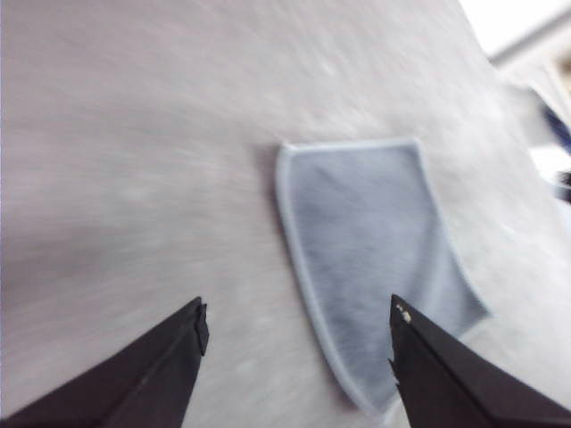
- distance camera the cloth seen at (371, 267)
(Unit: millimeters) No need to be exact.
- 369 mm
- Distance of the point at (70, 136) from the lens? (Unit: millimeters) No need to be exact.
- 241 mm
